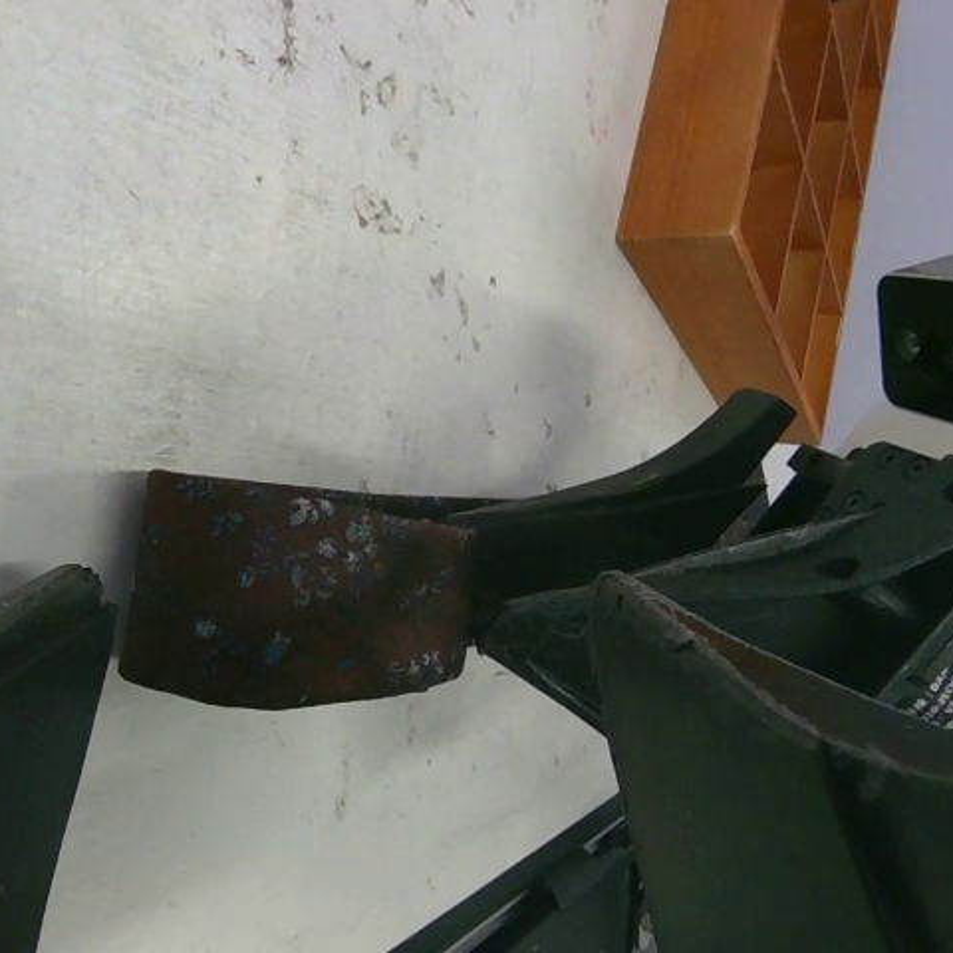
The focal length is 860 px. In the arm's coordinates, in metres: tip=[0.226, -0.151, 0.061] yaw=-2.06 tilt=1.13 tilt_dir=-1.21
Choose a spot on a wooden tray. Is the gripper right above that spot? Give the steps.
Wooden tray: at (707, 233)
Going straight down, the gripper lands at: (284, 573)
Offset right in the picture ≈ 0.245 m
Offset up in the picture ≈ 0.092 m
Picture right, in the arm's axes = (cos(yaw), sin(yaw)) = (cos(-2.06), sin(-2.06)) = (-0.470, -0.883)
Picture up, in the arm's axes = (-sin(yaw), cos(yaw)) = (0.883, -0.470)
Move = offset right × picture right + offset up × picture up = 0.245 × (-0.470, -0.883) + 0.092 × (0.883, -0.470) = (-0.034, -0.260) m
Goal = tip + move = (0.226, -0.151) + (-0.034, -0.260) = (0.192, -0.411) m
Distance to move = √((-0.034)² + (-0.260)²) = 0.262 m
Lined up (within 0.02 m)? 0.262 ≥ 0.02, so no
